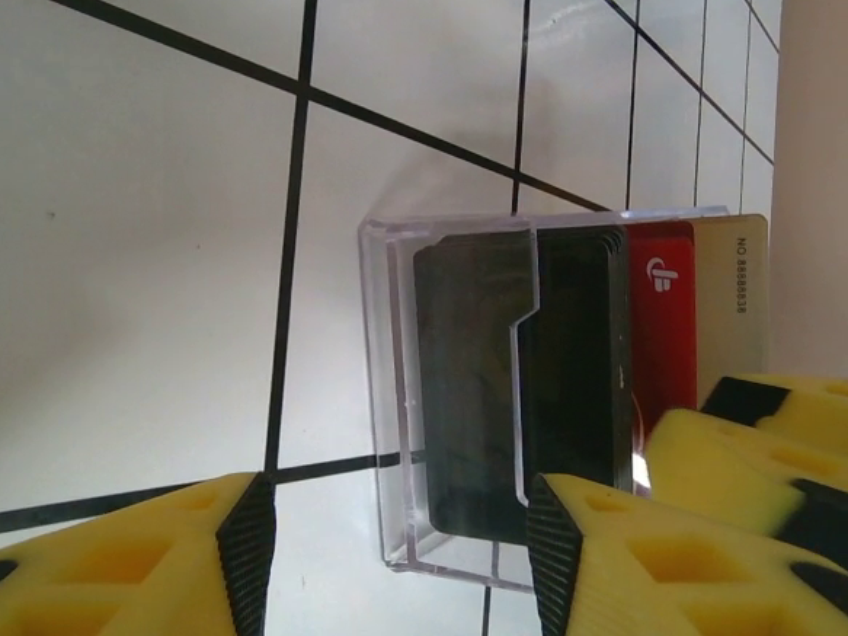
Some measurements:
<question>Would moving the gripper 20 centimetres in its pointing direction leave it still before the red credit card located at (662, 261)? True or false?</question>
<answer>false</answer>
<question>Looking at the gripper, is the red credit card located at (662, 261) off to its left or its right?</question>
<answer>Easy: right.</answer>
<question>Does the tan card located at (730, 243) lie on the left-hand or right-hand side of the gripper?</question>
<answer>Easy: right.</answer>
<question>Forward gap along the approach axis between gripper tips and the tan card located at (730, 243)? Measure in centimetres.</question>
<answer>10 centimetres more.</answer>
